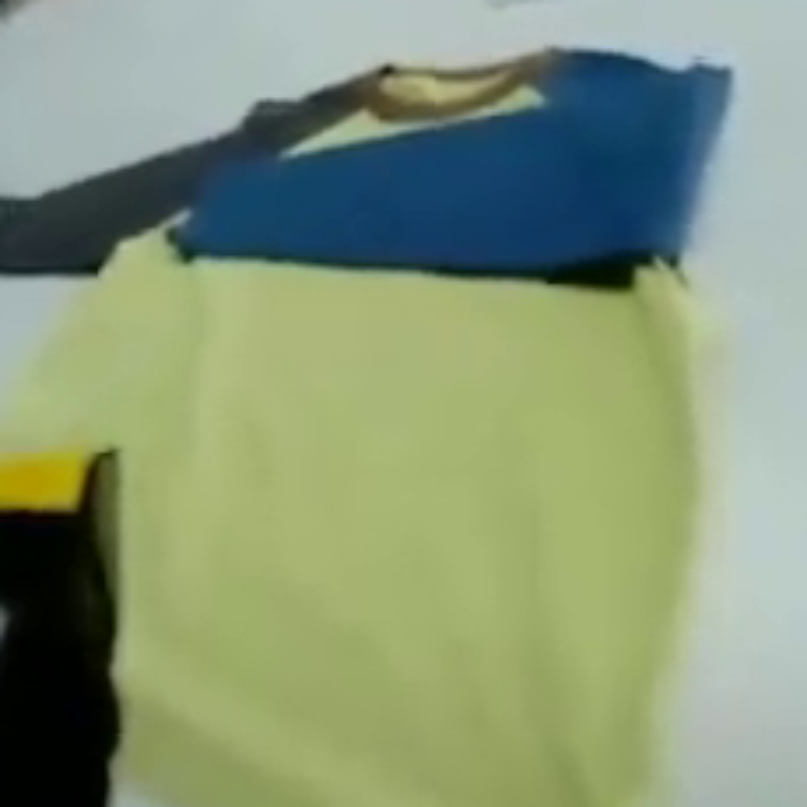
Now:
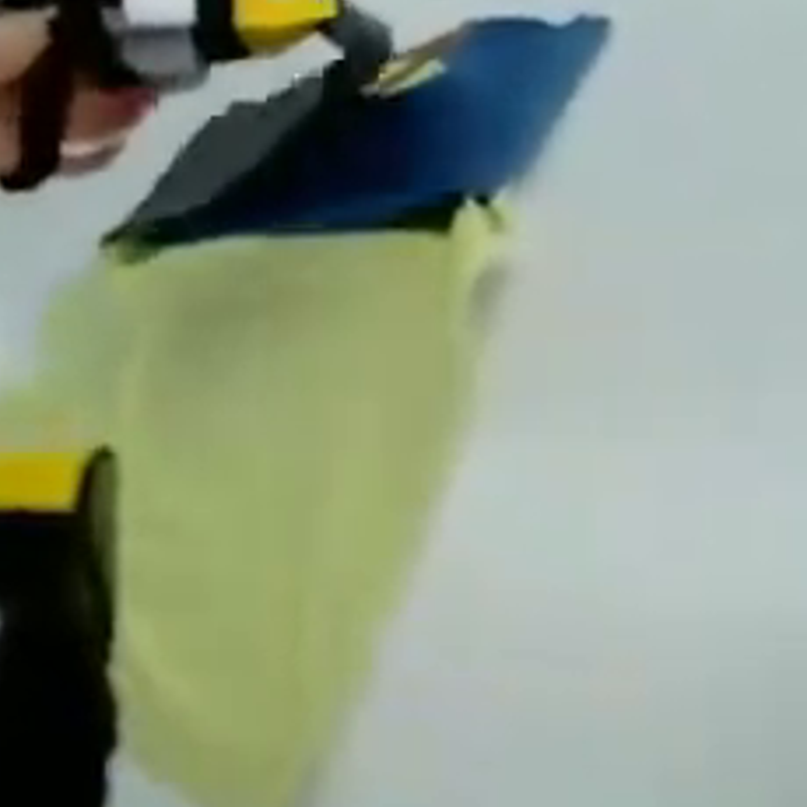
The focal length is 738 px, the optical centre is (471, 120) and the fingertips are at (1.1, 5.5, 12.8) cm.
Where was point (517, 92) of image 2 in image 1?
[665, 144]
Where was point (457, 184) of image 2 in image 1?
[636, 243]
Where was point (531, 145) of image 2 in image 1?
[690, 202]
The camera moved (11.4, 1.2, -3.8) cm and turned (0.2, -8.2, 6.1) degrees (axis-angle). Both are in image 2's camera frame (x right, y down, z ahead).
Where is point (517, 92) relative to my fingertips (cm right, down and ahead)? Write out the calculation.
Same point in image 1: (665, 144)
Lens distortion: small
Corrected for the turn = (665, 144) rotated by (-0.2, 8.2, -6.1) degrees = (785, 120)
Disparity in x = 785 − 517 = 268 px
Pixels from centre = 785 − 471 = 314 px
Depth = (focal length × move right − pixels from centre × move ahead) ÷ disparity = (738 × 11.4 − 314 × (-3.8)) ÷ 268 = (8413.2 − (-1193.2)) ÷ 268 = 9606.4 ÷ 268 = 35.8 cm
Right of the camera = (x − centre x) × depth ÷ focal length = (517 − 471) × 35.8 ÷ 738 = 2.2 cm
Down from the camera = (y − centre y) × depth ÷ focal length = (92 − 120) × 35.8 ÷ 738 = -1.4 cm
From the fingertips = (right, down, depth) − fingertips = (2.2, -1.4, 35.8) − (1.1, 5.5, 12.8) = (1.1, -6.9, 23.0) cm
Would closing now pinch that exact spot? no
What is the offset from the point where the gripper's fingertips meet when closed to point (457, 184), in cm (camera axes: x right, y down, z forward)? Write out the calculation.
Same point in image 1: (636, 243)
Lens distortion: small
Corrected for the turn = (636, 243) rotated by (-0.2, 8.2, -6.1) degrees = (764, 226)
Disparity in x = 764 − 457 = 307 px
Pixels from centre = 764 − 471 = 293 px
Depth = (focal length × move right − pixels from centre × move ahead) ÷ disparity = (738 × 11.4 − 293 × (-3.8)) ÷ 307 = (8413.2 − (-1113.4)) ÷ 307 = 9526.6 ÷ 307 = 31.0 cm
Right of the camera = (x − centre x) × depth ÷ focal length = (457 − 471) × 31.0 ÷ 738 = -0.6 cm
Down from the camera = (y − centre y) × depth ÷ focal length = (184 − 120) × 31.0 ÷ 738 = 2.7 cm
From the fingertips = (right, down, depth) − fingertips = (-0.6, 2.7, 31.0) − (1.1, 5.5, 12.8) = (-1.7, -2.8, 18.2) cm
Would closing now pinch that exact spot? no
